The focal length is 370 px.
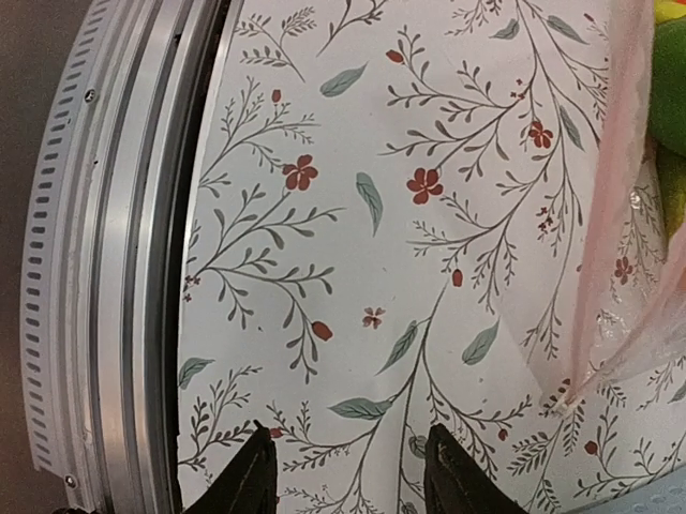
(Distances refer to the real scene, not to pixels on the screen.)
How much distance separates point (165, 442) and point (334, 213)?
0.169 m

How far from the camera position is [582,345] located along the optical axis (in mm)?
161

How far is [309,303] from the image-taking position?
17.6cm

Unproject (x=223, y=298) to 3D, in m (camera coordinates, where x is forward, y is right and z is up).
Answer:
(0.181, -0.062, -0.023)

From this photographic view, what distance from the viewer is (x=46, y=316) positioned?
191 mm

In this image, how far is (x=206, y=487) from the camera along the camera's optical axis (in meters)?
0.173

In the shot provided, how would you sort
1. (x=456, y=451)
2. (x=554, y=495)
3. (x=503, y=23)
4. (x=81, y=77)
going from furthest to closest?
(x=81, y=77)
(x=503, y=23)
(x=554, y=495)
(x=456, y=451)

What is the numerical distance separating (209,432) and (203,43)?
0.239 metres

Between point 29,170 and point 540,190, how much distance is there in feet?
1.144

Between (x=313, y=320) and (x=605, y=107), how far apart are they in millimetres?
211

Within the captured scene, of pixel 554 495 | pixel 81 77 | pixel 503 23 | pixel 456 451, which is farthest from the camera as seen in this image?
pixel 81 77

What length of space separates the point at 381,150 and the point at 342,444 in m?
0.151

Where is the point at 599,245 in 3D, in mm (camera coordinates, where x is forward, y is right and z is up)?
(164, 138, 4)

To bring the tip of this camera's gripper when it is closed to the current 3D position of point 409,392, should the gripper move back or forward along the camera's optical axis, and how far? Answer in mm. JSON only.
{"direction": "forward", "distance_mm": 75}

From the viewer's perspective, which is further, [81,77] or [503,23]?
[81,77]

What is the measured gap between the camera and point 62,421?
18.4cm

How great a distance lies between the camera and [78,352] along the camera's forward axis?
0.187 metres

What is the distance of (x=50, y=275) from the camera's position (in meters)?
0.193

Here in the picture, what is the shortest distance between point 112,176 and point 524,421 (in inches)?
10.93

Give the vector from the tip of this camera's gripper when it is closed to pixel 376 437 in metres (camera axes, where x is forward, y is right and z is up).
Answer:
(0.074, 0.015, -0.040)

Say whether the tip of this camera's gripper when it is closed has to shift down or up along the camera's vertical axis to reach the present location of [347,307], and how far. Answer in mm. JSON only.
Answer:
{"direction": "up", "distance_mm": 26}

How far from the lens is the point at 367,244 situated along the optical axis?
176 mm

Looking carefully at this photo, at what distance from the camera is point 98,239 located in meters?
0.191

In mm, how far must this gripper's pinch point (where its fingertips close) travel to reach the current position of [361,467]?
94

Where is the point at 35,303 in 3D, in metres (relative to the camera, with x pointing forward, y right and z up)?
(0.193, -0.219, -0.035)

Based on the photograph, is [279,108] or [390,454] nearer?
[390,454]
